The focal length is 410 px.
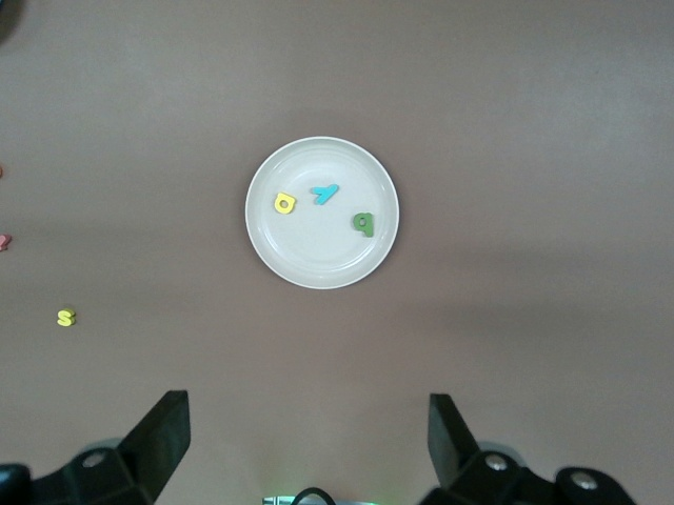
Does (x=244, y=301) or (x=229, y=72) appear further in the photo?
(x=244, y=301)

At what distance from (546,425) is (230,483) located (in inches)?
20.15

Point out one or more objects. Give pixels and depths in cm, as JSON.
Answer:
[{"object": "beige plate", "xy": [316, 253], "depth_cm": 56.0}]

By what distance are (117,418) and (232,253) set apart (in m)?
0.339

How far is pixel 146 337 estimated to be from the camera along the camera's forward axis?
0.605 meters

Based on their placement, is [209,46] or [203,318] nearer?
[209,46]

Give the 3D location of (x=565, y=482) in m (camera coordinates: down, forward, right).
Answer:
(0.054, 0.096, 0.054)

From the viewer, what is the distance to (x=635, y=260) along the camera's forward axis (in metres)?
0.553

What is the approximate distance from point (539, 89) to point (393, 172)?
20.6 cm

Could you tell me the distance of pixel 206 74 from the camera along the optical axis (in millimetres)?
510

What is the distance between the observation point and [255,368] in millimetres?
612

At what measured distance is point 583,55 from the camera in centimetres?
49.3

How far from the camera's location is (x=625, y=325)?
0.576 meters

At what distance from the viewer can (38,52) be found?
1.673 ft

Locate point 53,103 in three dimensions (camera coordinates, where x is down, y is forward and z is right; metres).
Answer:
(-0.196, 0.525, -0.372)

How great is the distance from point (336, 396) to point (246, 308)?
0.626ft

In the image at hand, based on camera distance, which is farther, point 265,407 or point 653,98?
point 265,407

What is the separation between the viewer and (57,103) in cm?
52.4
